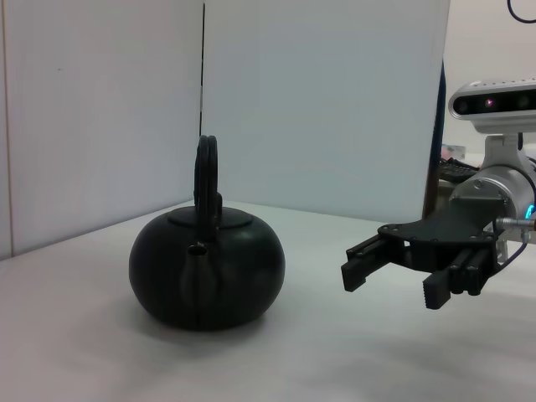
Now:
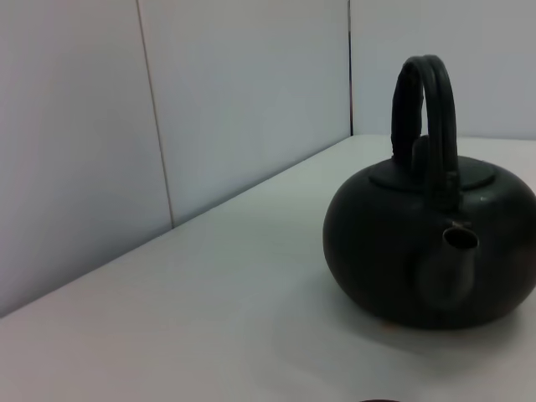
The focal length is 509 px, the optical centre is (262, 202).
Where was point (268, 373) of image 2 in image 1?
[65, 357]
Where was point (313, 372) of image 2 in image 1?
[101, 356]
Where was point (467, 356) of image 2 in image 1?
[217, 346]
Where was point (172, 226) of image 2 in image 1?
[12, 255]
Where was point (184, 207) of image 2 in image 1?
[26, 241]
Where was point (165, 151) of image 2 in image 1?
[12, 189]
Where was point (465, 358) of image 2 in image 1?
[215, 348]
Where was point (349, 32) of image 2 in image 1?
[199, 112]
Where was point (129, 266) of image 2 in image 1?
out of view
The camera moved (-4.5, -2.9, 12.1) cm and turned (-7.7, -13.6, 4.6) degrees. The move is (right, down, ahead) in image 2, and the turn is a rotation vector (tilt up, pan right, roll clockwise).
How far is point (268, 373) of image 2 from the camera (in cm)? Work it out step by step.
Match in image 1: (65, 357)
Lens distortion: small
Without the rotation = (65, 357) rotated by (7.7, 13.6, -4.6) degrees = (207, 287)
Disparity in y = 287 - 373 = -86 px
Pixels from centre = 287 - 202 = 85 px
Depth = (focal length * move down - pixels from centre * move ahead) / disparity = (509 * (-2.9) - 85 * 12.1) / (-86) = (-1476.1 - 1028.5) / (-86) = -2504.6 / (-86) = 29.1 cm
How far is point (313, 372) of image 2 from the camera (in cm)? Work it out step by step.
Match in image 1: (101, 356)
Lens distortion: small
Without the rotation = (101, 356) rotated by (7.7, 13.6, -4.6) degrees = (239, 286)
Disparity in y = 286 - 372 = -86 px
Pixels from centre = 286 - 202 = 84 px
Depth = (focal length * move down - pixels from centre * move ahead) / disparity = (509 * (-2.9) - 84 * 12.1) / (-86) = (-1476.1 - 1016.4) / (-86) = -2492.5 / (-86) = 29.0 cm
